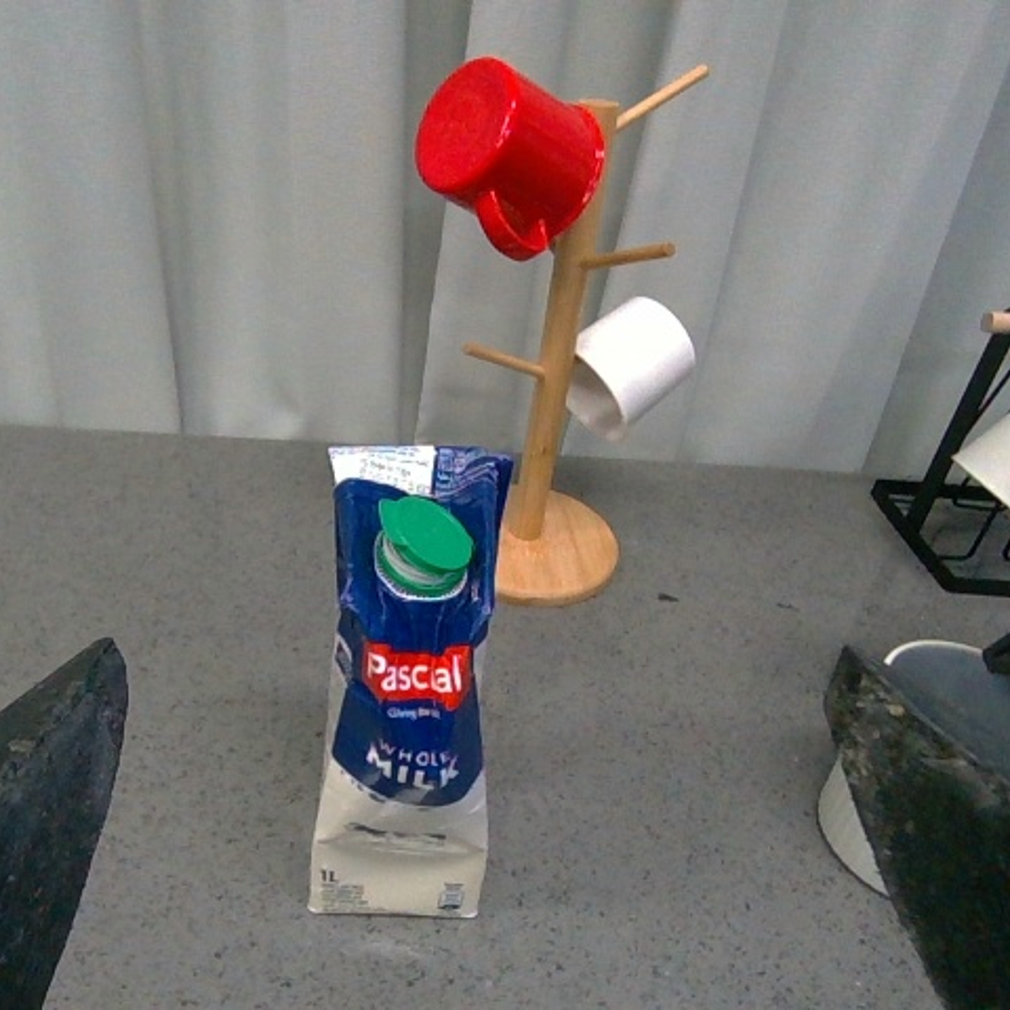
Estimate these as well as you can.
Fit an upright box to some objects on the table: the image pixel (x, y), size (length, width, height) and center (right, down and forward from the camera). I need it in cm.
blue and white milk carton: [402, 823]; [7.8, 6.9, 20.0]; [-4.0, 8.8, 31.8] cm

